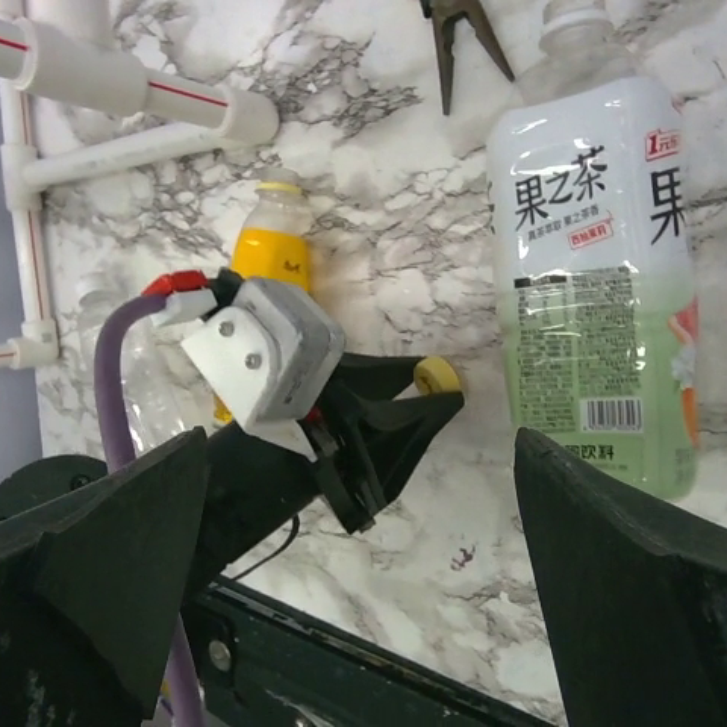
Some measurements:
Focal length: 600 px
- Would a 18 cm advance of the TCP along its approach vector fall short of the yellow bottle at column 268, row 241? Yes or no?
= yes
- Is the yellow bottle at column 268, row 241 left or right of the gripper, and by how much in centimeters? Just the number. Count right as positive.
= -6.7
